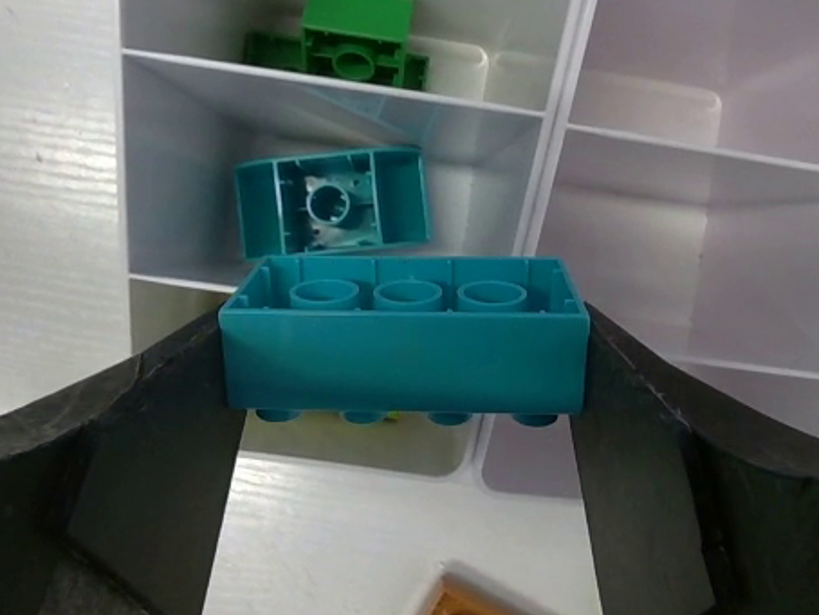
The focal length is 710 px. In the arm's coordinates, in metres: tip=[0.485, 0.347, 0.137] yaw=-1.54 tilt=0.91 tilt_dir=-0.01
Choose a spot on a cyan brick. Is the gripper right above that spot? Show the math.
Cyan brick: at (406, 334)
Where the gripper would land: (407, 318)
Error right in the image ≈ 0.000 m
Error up in the image ≈ 0.000 m
Image right, in the arm's axes = (cos(yaw), sin(yaw)) = (cos(-1.54), sin(-1.54)) = (0.031, -1.000)
Image up, in the arm's axes = (-sin(yaw), cos(yaw)) = (1.000, 0.031)
Move = error right × image right + error up × image up = 0.000 × (0.031, -1.000) + 0.000 × (1.000, 0.031) = (0.000, 0.000) m
Goal = tip + move = (0.485, 0.347) + (0.000, 0.000) = (0.485, 0.347) m
Distance to move = √(0.000² + 0.000²) = 0.000 m
Lined up (within 0.02 m)? 0.000 < 0.02, so yes
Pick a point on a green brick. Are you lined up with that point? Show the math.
Green brick: at (343, 36)
Where the gripper would land: (407, 318)
Error right in the image ≈ -0.020 m
Error up in the image ≈ 0.079 m
Image right, in the arm's axes = (cos(yaw), sin(yaw)) = (cos(-1.54), sin(-1.54)) = (0.031, -1.000)
Image up, in the arm's axes = (-sin(yaw), cos(yaw)) = (1.000, 0.031)
Move = error right × image right + error up × image up = -0.020 × (0.031, -1.000) + 0.079 × (1.000, 0.031) = (0.078, 0.022) m
Goal = tip + move = (0.485, 0.347) + (0.078, 0.022) = (0.563, 0.369) m
Distance to move = √(0.078² + 0.022²) = 0.081 m
Lined up (within 0.02 m)? 0.081 ≥ 0.02, so no
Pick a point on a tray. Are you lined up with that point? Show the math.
Tray: at (780, 73)
Where the gripper would land: (407, 318)
Error right in the image ≈ 0.121 m
Error up in the image ≈ 0.072 m
Image right, in the arm's axes = (cos(yaw), sin(yaw)) = (cos(-1.54), sin(-1.54)) = (0.031, -1.000)
Image up, in the arm's axes = (-sin(yaw), cos(yaw)) = (1.000, 0.031)
Move = error right × image right + error up × image up = 0.121 × (0.031, -1.000) + 0.072 × (1.000, 0.031) = (0.076, -0.119) m
Goal = tip + move = (0.485, 0.347) + (0.076, -0.119) = (0.561, 0.228) m
Distance to move = √(0.076² + (-0.119)²) = 0.141 m
Lined up (within 0.02 m)? 0.141 ≥ 0.02, so no
